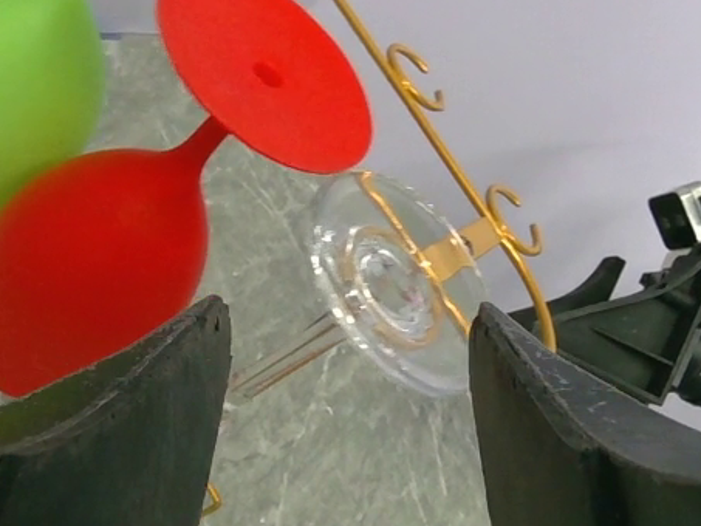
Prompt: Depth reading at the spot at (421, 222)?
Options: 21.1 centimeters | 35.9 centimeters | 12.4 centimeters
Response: 21.1 centimeters

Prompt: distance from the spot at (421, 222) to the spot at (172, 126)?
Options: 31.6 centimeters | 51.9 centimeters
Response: 51.9 centimeters

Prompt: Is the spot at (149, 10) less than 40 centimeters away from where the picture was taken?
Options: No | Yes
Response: No

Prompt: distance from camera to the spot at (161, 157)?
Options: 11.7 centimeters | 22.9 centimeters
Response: 22.9 centimeters

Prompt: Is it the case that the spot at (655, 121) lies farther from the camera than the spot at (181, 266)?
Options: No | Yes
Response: Yes

